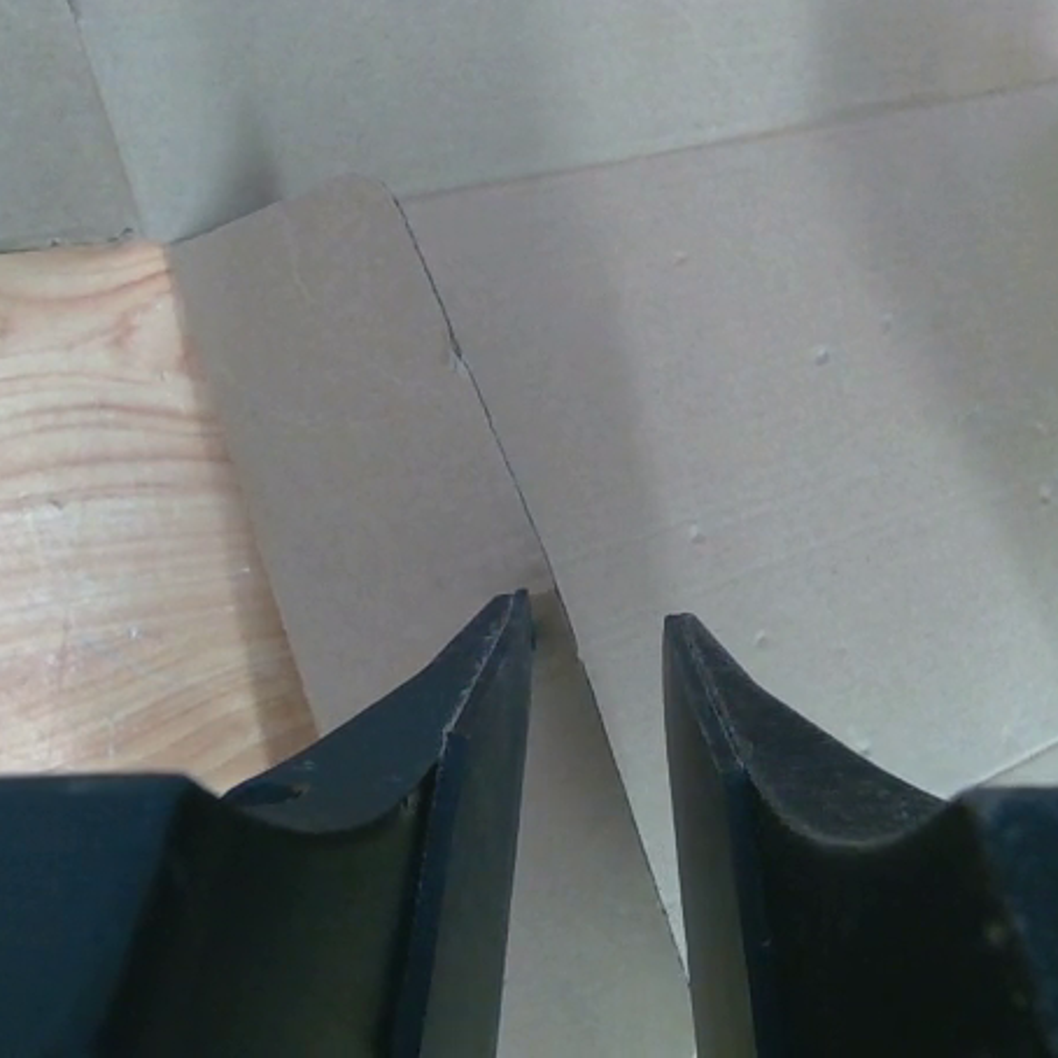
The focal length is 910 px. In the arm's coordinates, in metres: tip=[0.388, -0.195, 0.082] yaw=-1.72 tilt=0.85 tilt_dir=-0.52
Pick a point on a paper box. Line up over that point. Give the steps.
Paper box: at (814, 322)
Where the gripper would land: (524, 579)
Offset right in the image ≈ 0.072 m
Offset up in the image ≈ 0.056 m
Image right, in the arm's axes = (cos(yaw), sin(yaw)) = (cos(-1.72), sin(-1.72)) = (-0.149, -0.989)
Image up, in the arm's axes = (-sin(yaw), cos(yaw)) = (0.989, -0.149)
Move = offset right · image right + offset up · image up = 0.072 · (-0.149, -0.989) + 0.056 · (0.989, -0.149) = (0.045, -0.080) m
Target = tip + move = (0.388, -0.195) + (0.045, -0.080) = (0.433, -0.275) m
Distance to move = √(0.045² + (-0.080)²) = 0.092 m
Already lined up (within 0.02 m)? 0.092 ≥ 0.02, so no
